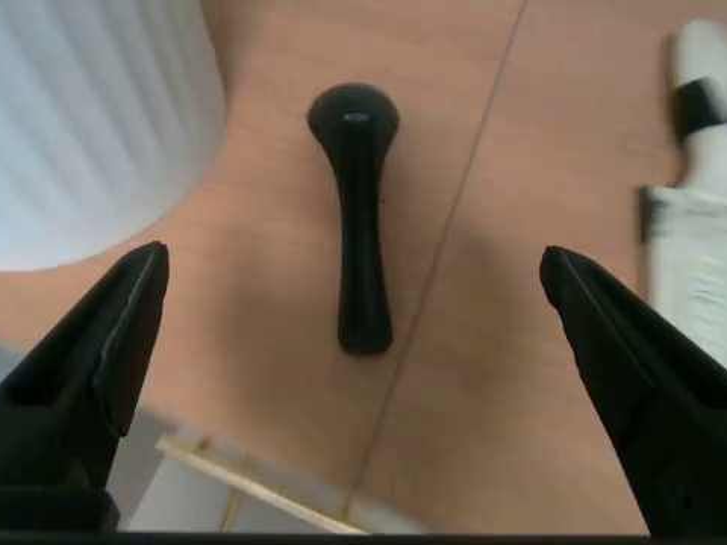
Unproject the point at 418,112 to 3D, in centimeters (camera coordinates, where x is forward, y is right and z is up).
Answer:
(27.6, 3.0, 8.8)

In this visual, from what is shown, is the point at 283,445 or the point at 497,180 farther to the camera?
the point at 497,180

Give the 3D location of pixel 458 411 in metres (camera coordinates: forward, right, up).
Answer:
(0.196, 0.036, -0.054)

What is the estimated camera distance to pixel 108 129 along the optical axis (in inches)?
6.73

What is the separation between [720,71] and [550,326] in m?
0.204

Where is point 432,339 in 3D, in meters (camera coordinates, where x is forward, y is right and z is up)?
(0.209, 0.028, -0.028)

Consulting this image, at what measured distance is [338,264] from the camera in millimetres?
222

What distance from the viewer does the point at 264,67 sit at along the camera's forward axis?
0.274 m

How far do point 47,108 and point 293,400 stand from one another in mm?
133

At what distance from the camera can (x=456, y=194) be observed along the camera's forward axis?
24.9 centimetres

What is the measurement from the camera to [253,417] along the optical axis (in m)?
0.188

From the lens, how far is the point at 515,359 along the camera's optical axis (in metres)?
0.208

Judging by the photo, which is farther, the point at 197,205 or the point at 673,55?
the point at 673,55

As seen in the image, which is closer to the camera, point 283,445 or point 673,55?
point 283,445

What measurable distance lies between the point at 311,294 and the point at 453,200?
0.087 meters

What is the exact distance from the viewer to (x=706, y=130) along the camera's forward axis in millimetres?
270

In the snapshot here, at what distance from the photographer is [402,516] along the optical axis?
0.579ft

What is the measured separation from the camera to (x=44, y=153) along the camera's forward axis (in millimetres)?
160

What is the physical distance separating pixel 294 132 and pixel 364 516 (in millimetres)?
182

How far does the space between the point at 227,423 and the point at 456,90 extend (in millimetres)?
219

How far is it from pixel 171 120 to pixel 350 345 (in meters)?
0.118
